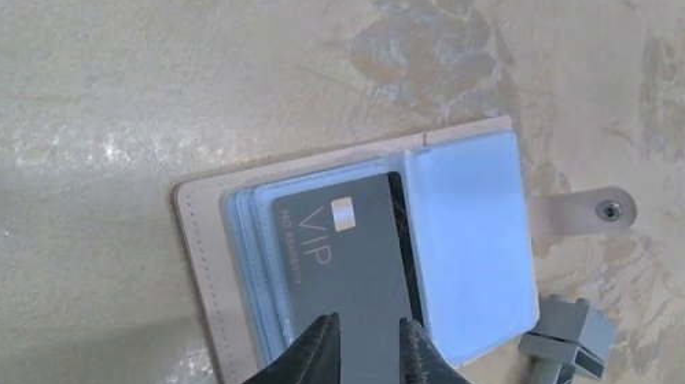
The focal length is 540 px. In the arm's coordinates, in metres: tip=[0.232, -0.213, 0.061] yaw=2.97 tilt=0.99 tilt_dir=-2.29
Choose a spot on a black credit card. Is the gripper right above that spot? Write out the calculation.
Black credit card: pixel (341, 272)
Going straight down, the gripper lands at: (294, 309)
Offset right in the image ≈ 0.017 m
Offset up in the image ≈ 0.012 m
Image right, in the arm's axes = (cos(yaw), sin(yaw)) = (cos(2.97), sin(2.97)) = (-0.985, 0.171)
Image up, in the arm's axes = (-sin(yaw), cos(yaw)) = (-0.171, -0.985)
Move = offset right * image right + offset up * image up = 0.017 * (-0.985, 0.171) + 0.012 * (-0.171, -0.985) = (-0.019, -0.009) m
Goal = tip + move = (0.232, -0.213) + (-0.019, -0.009) = (0.213, -0.222) m
Length of the move = sqrt((-0.019)^2 + (-0.009)^2) = 0.021 m
Lined up (within 0.02 m)? 0.021 >= 0.02, so no
